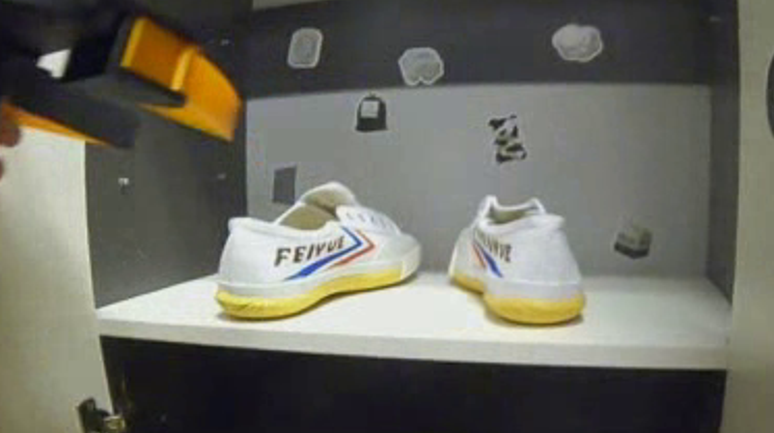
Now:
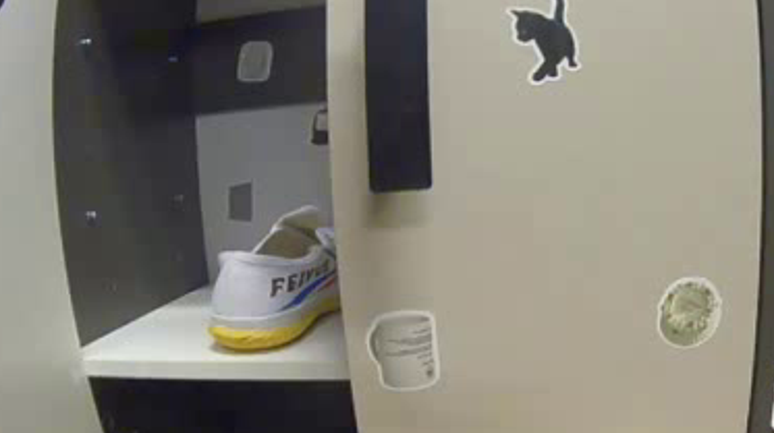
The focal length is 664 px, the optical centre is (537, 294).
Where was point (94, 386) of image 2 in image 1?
[104, 346]
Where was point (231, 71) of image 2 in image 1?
[282, 56]
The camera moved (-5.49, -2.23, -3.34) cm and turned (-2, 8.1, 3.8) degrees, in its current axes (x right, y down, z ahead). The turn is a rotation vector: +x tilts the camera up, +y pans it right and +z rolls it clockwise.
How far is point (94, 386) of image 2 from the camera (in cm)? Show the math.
Match in image 1: (104, 346)
Lens distortion: too large to triangulate
Depth by eye ~ 43.2 cm
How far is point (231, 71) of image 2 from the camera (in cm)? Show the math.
Match in image 1: (282, 56)
Lens distortion: too large to triangulate
Depth by eye ~ 62.2 cm
